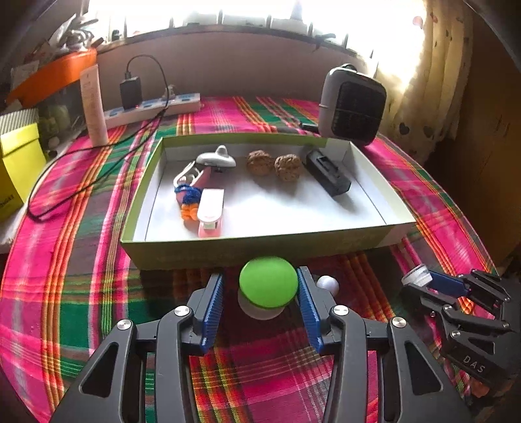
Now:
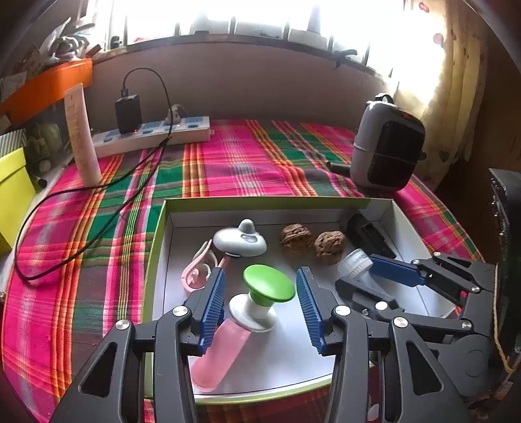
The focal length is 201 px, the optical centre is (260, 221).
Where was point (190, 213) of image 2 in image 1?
[180, 148]
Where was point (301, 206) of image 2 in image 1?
[265, 141]
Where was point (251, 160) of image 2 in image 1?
[233, 122]
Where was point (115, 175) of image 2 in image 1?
[120, 138]
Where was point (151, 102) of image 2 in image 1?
[150, 85]
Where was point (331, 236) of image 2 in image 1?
[285, 156]
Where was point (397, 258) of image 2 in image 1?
[358, 187]
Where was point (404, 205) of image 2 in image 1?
[371, 156]
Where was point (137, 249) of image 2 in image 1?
[138, 176]
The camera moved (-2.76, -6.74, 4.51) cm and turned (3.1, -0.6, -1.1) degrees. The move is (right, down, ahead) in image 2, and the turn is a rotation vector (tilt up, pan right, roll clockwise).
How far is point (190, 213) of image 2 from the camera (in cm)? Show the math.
Same point in image 1: (180, 148)
Lens distortion: too large to triangulate
Depth ≈ 16.6 cm
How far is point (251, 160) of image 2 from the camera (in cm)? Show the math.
Same point in image 1: (233, 122)
Lens distortion: too large to triangulate
Depth ≈ 28.4 cm
